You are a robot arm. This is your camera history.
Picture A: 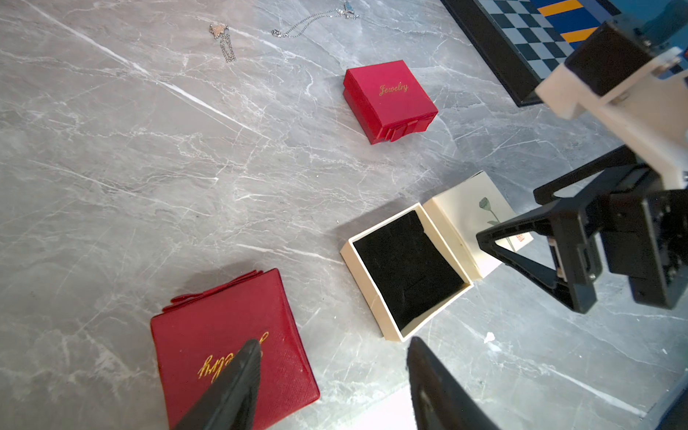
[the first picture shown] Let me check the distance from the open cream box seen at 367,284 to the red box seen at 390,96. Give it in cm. 20.1
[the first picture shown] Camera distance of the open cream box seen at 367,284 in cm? 21.3
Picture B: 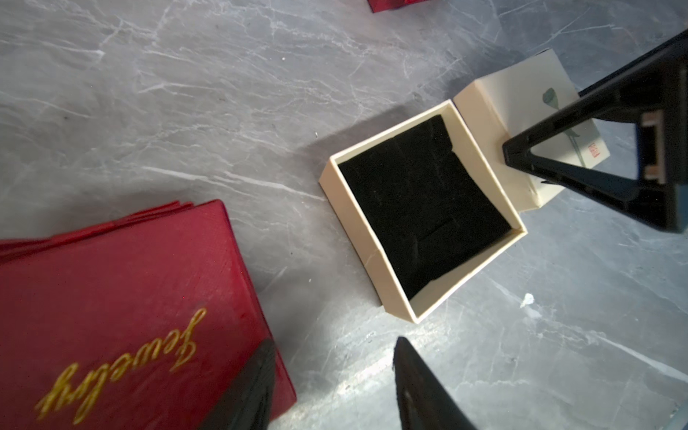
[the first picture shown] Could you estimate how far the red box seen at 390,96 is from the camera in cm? 28.6
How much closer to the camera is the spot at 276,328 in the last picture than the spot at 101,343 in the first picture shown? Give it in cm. 3.8
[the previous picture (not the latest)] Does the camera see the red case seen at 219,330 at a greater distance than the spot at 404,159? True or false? false
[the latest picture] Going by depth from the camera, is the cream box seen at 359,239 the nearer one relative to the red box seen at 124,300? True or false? false
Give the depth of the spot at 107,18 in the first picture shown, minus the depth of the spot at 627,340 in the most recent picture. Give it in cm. 7.7
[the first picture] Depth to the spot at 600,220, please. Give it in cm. 15.0
